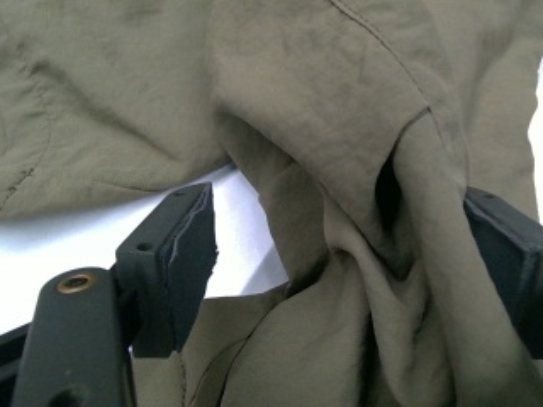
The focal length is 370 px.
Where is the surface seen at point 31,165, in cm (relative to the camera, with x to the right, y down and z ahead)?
(-7.9, -1.3, 12.8)

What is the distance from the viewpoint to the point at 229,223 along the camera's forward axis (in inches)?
4.94

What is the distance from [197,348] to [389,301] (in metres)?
0.05

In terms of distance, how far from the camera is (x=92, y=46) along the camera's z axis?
154mm

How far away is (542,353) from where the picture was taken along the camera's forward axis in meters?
0.07

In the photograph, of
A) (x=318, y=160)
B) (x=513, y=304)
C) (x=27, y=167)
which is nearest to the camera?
(x=513, y=304)

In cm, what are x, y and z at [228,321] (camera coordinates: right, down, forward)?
(-1.2, 3.2, 10.2)

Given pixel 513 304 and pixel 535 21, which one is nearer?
pixel 513 304

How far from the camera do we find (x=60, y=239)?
12.5cm

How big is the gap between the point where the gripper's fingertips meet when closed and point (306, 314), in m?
0.03

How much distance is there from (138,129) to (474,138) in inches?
4.81

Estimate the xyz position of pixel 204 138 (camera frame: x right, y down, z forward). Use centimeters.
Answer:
(-2.3, -2.3, 12.9)

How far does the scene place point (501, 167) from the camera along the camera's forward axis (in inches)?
4.85

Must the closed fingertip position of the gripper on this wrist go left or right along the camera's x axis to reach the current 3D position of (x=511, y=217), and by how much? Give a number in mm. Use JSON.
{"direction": "right", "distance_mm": 32}

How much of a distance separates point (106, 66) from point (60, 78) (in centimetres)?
1.8

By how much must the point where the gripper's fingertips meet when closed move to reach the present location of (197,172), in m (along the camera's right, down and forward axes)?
(-0.045, -0.017, 0.017)

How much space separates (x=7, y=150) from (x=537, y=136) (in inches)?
7.78

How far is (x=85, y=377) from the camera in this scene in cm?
5.0

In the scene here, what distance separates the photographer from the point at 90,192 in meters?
0.12

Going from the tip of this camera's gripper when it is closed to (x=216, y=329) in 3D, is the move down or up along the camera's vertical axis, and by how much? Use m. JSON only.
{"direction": "down", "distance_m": 0.028}

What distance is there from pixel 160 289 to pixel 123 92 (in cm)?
9.6

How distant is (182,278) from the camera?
7.7cm

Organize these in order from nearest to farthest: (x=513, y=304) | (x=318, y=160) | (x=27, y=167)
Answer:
(x=513, y=304)
(x=318, y=160)
(x=27, y=167)

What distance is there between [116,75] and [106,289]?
106 millimetres

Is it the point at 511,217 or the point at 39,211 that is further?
the point at 39,211

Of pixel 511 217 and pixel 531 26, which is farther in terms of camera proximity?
pixel 531 26

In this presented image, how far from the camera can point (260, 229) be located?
123 millimetres
